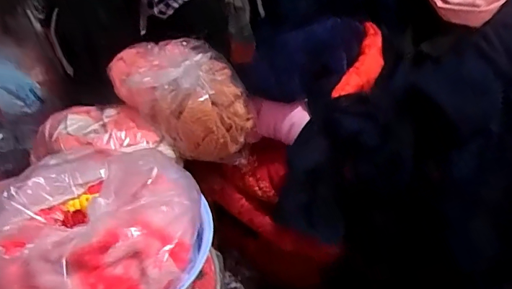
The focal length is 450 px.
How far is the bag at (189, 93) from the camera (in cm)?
74.8
